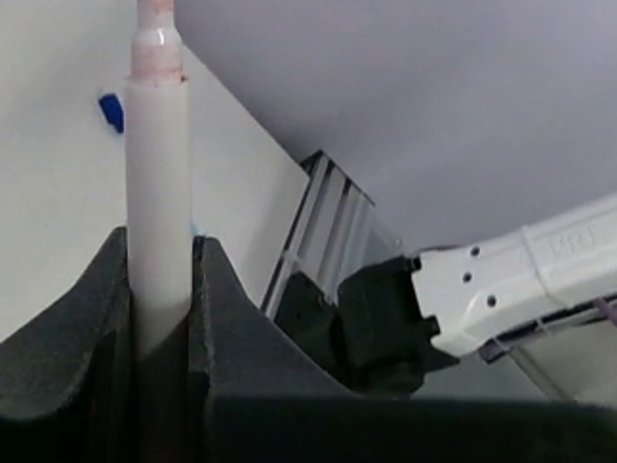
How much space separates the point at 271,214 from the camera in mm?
722

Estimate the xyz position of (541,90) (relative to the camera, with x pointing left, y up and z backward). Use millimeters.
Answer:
(-222, 137, -743)

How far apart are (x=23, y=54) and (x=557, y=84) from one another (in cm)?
49.3

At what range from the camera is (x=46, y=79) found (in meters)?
0.563

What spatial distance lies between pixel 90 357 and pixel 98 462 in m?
0.011

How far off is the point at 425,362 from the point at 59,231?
27.0 cm

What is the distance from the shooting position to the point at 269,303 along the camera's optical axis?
657mm

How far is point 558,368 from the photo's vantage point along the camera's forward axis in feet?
3.481

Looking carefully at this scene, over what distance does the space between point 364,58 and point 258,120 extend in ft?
0.463

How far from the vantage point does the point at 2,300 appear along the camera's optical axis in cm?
45.3

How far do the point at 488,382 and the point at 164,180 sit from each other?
0.846 metres

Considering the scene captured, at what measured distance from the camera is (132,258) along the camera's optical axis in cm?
10.6

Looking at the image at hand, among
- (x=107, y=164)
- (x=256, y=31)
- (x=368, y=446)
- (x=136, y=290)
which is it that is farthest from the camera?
(x=256, y=31)

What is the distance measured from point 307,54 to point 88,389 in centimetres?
71.4

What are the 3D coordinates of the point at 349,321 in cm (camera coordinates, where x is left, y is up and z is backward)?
(-2.8, -6.4, -55.5)

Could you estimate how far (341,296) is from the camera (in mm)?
567

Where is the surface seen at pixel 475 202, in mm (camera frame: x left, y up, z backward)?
(-177, 33, -838)

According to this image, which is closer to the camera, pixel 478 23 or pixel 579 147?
pixel 478 23

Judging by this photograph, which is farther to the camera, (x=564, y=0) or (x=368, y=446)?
(x=564, y=0)

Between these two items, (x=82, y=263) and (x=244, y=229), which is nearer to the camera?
(x=82, y=263)

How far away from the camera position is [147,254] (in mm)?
104

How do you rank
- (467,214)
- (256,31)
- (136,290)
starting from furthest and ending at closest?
(467,214)
(256,31)
(136,290)

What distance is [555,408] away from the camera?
3.7cm
